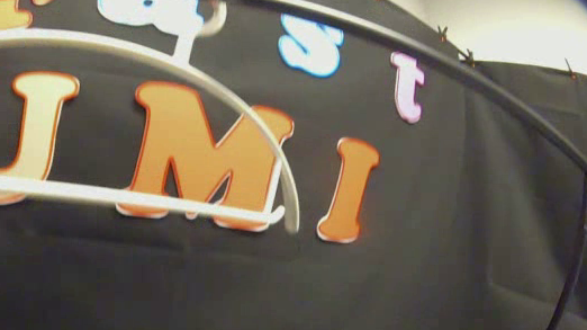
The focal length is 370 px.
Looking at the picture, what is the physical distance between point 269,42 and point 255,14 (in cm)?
8.5

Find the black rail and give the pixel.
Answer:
(389, 35)

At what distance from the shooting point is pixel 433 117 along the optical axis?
93.9 cm

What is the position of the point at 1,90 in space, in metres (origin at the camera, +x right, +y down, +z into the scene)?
(-0.494, -0.198, 0.493)

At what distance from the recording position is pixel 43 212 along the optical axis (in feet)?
1.826

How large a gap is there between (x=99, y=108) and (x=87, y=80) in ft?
0.225

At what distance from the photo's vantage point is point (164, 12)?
664 mm

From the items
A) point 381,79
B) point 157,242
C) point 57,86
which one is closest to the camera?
point 57,86

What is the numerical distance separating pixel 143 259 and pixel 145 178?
192 millimetres

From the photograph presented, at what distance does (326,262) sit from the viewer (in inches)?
31.70

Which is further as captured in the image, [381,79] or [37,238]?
[381,79]

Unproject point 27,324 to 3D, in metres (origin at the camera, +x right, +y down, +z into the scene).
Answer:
(-0.550, 0.371, 0.530)

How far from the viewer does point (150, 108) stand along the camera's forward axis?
0.635 metres

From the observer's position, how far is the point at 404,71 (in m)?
0.914

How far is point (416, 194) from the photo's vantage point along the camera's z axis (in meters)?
0.901

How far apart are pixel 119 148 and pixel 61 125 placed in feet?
0.396

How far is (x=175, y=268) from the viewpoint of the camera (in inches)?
26.74

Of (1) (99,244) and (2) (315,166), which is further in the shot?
(2) (315,166)
